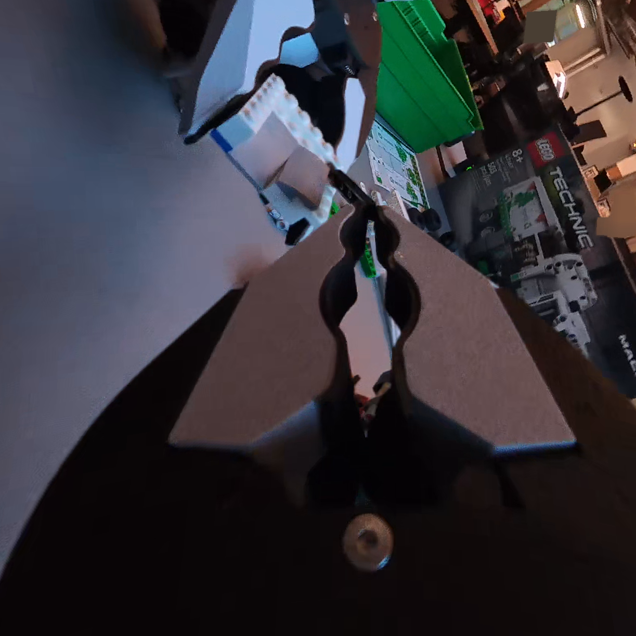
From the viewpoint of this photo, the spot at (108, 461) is 2.8 in away.
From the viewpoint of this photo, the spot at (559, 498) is 2.3 in away.
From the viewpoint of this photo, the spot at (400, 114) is 20.2 in away.
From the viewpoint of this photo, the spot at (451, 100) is 19.0 in away.
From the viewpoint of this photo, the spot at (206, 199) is 10.2 in away.
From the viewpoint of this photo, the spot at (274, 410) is 2.9 in away.
